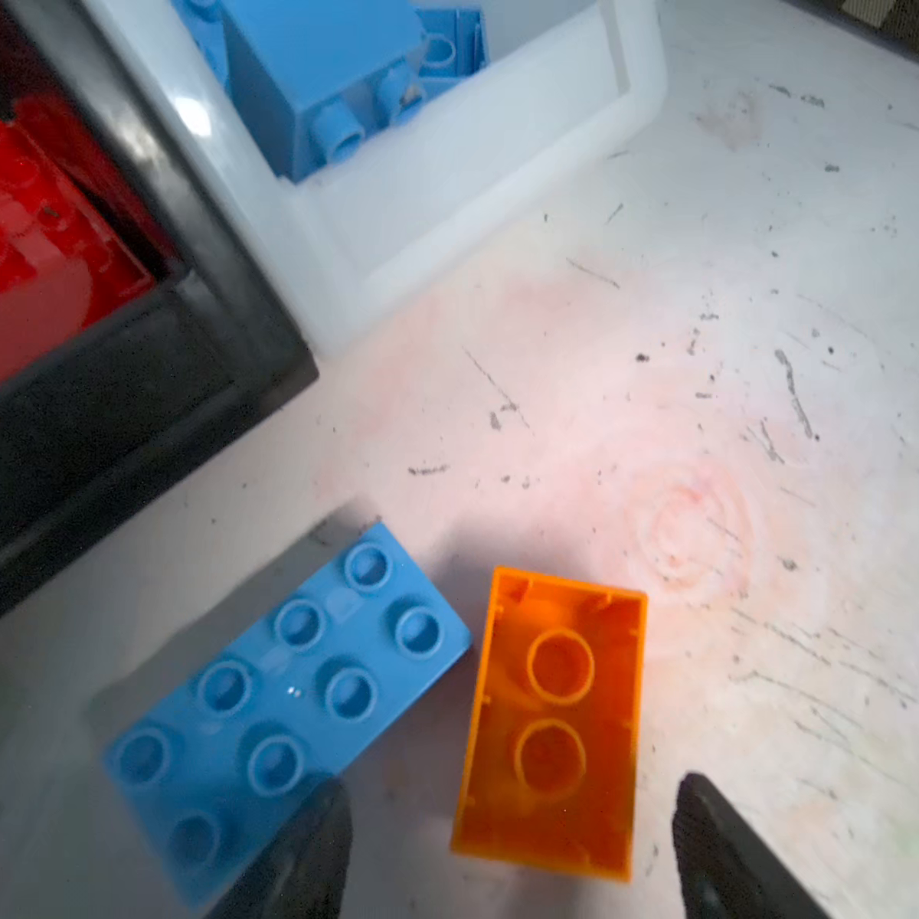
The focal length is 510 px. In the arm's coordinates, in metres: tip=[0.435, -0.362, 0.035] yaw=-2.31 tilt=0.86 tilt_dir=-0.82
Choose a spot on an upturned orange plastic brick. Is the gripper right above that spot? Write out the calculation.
Upturned orange plastic brick: at (554, 715)
Spot straight below the gripper: (513, 783)
Gap right in the image ≈ 0.009 m
Gap up in the image ≈ 0.011 m
Image right, in the arm's axes = (cos(yaw), sin(yaw)) = (cos(-2.31), sin(-2.31)) = (-0.674, -0.739)
Image up, in the arm's axes = (-sin(yaw), cos(yaw)) = (0.739, -0.674)
Move = gap right × image right + gap up × image up = 0.009 × (-0.674, -0.739) + 0.011 × (0.739, -0.674) = (0.002, -0.014) m
Target = tip + move = (0.435, -0.362) + (0.002, -0.014) = (0.437, -0.376) m
Distance to move = √(0.002² + (-0.014)²) = 0.014 m
Lined up (within 0.02 m)? 0.014 < 0.02, so yes
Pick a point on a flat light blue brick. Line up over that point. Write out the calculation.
Flat light blue brick: at (286, 708)
Spot straight below the gripper: (513, 783)
Gap right in the image ≈ -0.041 m
Gap up in the image ≈ 0.013 m
Image right, in the arm's axes = (cos(yaw), sin(yaw)) = (cos(-2.31), sin(-2.31)) = (-0.674, -0.739)
Image up, in the arm's axes = (-sin(yaw), cos(yaw)) = (0.739, -0.674)
Move = gap right × image right + gap up × image up = -0.041 × (-0.674, -0.739) + 0.013 × (0.739, -0.674) = (0.037, 0.022) m
Target = tip + move = (0.435, -0.362) + (0.037, 0.022) = (0.472, -0.340) m
Distance to move = √(0.037² + 0.022²) = 0.043 m
Lined up to begin with (within 0.02 m)? 0.043 ≥ 0.02, so no
